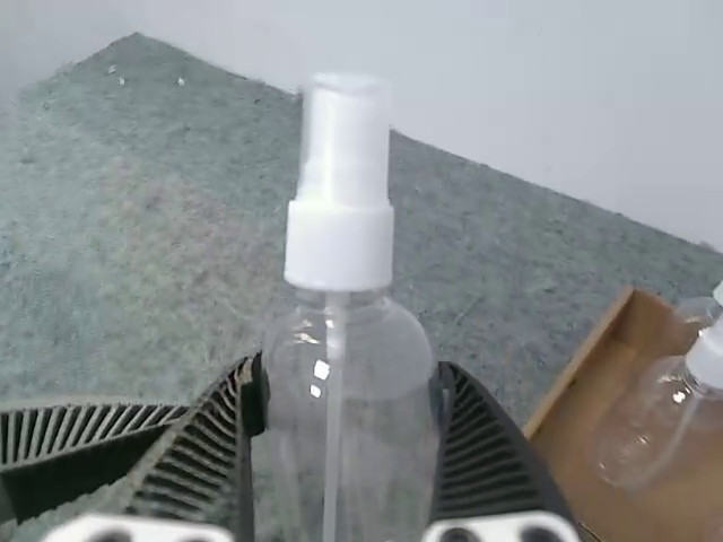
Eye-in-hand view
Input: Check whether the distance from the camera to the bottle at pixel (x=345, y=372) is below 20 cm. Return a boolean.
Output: True
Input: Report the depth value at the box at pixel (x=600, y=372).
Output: ~42.1 cm.
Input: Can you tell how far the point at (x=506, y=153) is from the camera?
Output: ~58.7 cm.
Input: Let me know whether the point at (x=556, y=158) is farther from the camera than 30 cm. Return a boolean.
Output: True
